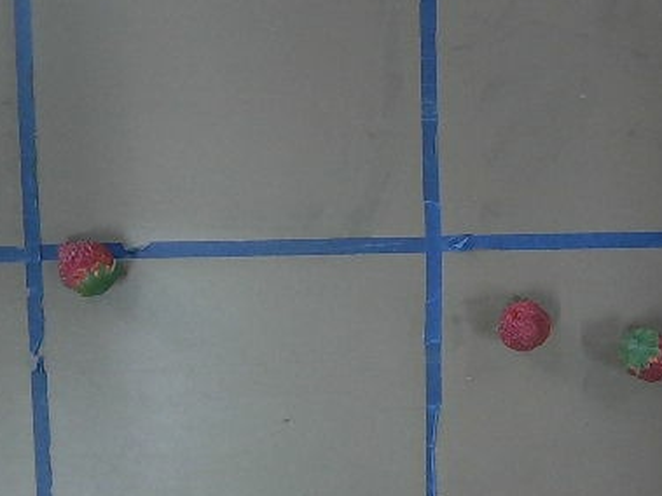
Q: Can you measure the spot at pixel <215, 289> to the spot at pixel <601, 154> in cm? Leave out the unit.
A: 25.2
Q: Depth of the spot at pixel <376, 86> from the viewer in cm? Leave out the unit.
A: 49.2
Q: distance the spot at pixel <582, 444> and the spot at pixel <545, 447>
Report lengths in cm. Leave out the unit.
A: 2.4
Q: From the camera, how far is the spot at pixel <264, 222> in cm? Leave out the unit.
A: 50.2
